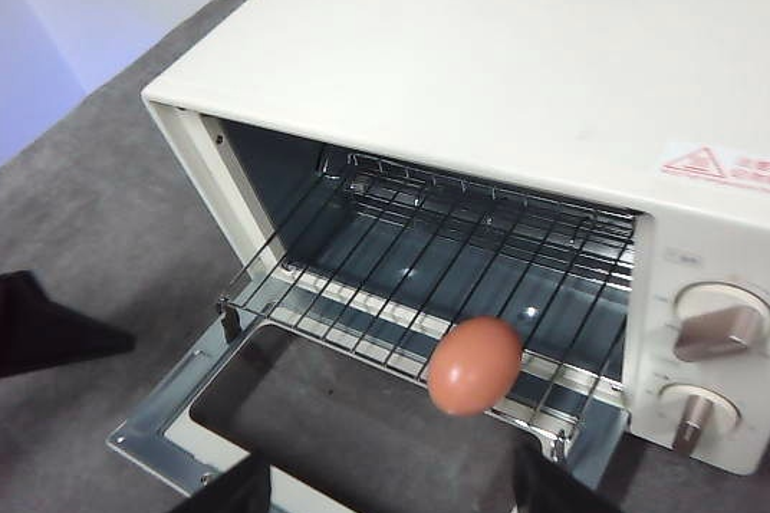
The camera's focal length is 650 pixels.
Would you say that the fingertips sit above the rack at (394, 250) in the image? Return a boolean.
False
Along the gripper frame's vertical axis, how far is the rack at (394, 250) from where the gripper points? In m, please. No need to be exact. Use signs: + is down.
0.07
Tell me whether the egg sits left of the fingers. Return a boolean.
False
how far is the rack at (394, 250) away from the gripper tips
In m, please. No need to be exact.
0.39
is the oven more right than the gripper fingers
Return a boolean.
True
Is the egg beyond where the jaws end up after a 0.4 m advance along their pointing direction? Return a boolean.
False
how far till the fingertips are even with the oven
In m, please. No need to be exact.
0.13
